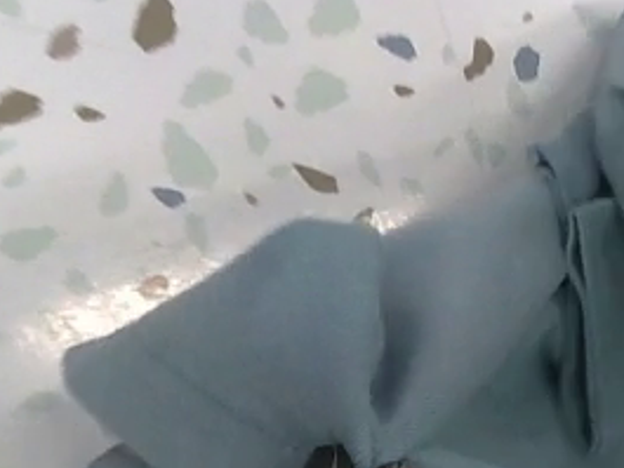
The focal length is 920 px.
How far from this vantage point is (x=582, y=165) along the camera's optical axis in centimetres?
33.2

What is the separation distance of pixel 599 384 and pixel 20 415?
18.8cm

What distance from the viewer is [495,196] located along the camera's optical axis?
0.342m

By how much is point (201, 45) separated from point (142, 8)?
0.023m

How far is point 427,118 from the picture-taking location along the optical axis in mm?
360

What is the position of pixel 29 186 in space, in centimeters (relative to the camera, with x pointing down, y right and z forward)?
(-1.5, -9.1, 31.3)

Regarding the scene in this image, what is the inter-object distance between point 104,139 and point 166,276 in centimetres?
5.0

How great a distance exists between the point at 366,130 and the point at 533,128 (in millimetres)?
73

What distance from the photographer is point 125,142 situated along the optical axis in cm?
32.5

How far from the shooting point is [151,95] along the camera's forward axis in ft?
1.087

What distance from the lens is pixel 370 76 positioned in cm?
35.6

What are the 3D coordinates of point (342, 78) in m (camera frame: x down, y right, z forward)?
(-0.058, 0.012, 0.353)

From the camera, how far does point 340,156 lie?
34.6 cm

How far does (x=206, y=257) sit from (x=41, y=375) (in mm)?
66

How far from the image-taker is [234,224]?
329 mm

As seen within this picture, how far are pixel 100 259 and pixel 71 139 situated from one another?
0.136ft

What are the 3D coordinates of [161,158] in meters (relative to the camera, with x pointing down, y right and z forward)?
(-0.025, -0.051, 0.327)

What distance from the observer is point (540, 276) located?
30.2 cm
